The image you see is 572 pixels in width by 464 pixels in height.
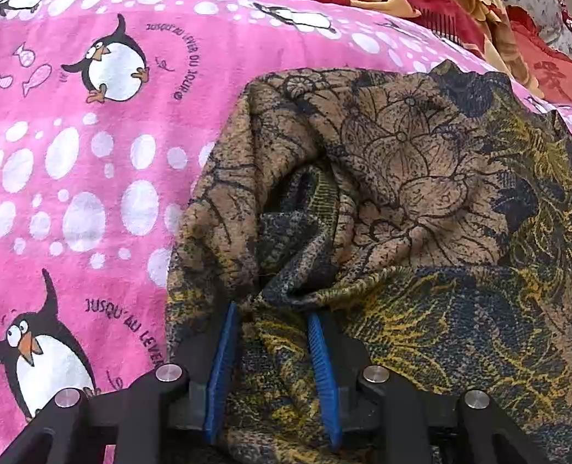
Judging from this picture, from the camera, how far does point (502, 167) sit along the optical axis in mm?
143

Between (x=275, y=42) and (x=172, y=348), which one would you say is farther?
(x=275, y=42)

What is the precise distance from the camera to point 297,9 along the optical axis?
182 millimetres

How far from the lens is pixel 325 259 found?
115 millimetres

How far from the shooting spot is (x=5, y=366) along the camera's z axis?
75mm

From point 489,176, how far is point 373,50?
0.314ft

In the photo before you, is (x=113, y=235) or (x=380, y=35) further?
(x=380, y=35)

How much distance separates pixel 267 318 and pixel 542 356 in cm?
11.9

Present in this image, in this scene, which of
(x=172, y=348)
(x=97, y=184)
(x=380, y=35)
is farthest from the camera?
(x=380, y=35)

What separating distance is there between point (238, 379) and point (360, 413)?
0.04m

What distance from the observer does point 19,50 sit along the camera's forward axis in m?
0.12

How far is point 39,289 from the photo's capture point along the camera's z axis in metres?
0.09

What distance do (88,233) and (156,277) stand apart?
0.102 ft

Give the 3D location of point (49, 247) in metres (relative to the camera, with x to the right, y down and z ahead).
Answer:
(-0.086, 0.006, 0.101)

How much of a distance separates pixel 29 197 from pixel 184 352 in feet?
0.29

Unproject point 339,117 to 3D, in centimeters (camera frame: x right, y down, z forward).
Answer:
(2.2, -4.7, 13.3)

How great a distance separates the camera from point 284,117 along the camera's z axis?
0.12 metres

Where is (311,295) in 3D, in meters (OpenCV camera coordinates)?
(0.009, 0.021, 0.110)

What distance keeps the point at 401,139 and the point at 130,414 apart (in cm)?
14.6

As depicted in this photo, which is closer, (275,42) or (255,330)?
(255,330)

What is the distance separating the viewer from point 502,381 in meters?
0.10

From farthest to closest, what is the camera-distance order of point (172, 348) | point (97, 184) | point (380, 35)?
point (380, 35), point (97, 184), point (172, 348)

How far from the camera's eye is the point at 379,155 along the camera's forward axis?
0.14 m
